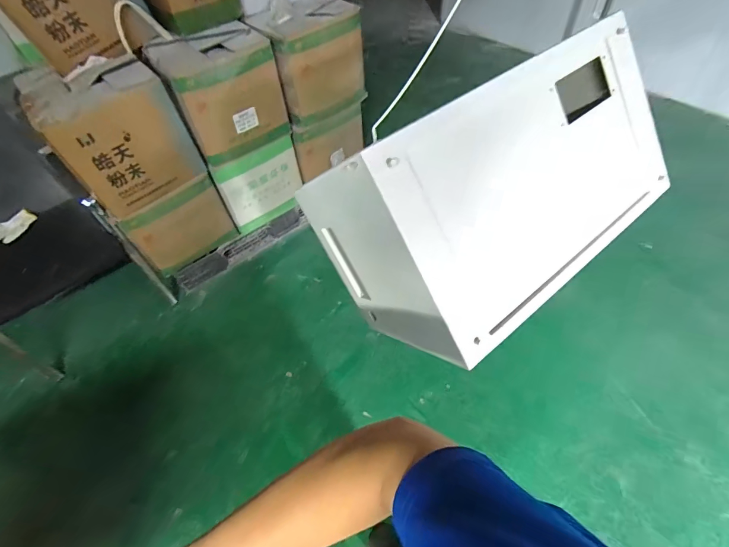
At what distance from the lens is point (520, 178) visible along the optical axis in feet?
1.783

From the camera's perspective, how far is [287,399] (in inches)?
56.13

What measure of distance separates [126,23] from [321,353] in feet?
4.677

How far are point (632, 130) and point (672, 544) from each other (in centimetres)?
123.1

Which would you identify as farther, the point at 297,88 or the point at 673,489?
the point at 297,88

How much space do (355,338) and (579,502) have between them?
93.1cm

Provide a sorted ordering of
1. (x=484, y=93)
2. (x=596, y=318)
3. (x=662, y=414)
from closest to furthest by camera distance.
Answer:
(x=484, y=93) → (x=662, y=414) → (x=596, y=318)

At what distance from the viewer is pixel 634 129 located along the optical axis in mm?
602

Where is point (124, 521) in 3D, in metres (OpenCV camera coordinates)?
(-0.803, 0.829, 1.217)

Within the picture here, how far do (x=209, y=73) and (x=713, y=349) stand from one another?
2.158 metres

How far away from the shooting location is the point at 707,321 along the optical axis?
148.3 cm

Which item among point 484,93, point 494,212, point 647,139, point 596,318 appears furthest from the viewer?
point 596,318

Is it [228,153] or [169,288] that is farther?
[169,288]

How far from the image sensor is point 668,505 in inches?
44.40

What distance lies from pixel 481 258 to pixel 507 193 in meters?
0.115

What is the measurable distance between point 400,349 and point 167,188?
112.5 centimetres

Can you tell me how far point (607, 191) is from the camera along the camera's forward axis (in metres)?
0.609

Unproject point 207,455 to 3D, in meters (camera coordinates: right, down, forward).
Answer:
(-0.572, 0.664, 1.328)

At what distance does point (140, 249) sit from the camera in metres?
1.496

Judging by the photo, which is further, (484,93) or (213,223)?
(213,223)

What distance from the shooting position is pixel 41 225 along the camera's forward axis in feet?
5.202

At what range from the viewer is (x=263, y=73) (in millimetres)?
1417

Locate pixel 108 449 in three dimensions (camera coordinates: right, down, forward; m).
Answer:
(-0.988, 0.682, 1.406)
